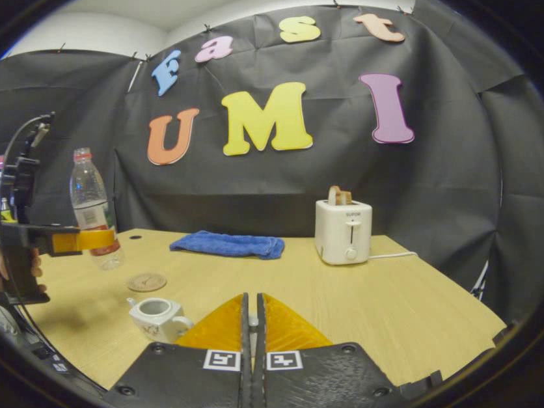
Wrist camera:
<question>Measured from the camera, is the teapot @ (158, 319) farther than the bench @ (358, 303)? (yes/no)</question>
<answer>No</answer>
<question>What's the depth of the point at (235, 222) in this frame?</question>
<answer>It's 80 cm away.</answer>
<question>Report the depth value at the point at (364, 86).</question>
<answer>I'd estimate 58 cm.</answer>
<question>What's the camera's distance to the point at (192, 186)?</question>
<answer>Estimated at 84 cm.</answer>
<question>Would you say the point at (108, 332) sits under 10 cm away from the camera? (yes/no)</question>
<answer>No</answer>
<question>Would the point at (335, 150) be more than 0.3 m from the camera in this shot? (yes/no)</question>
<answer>Yes</answer>
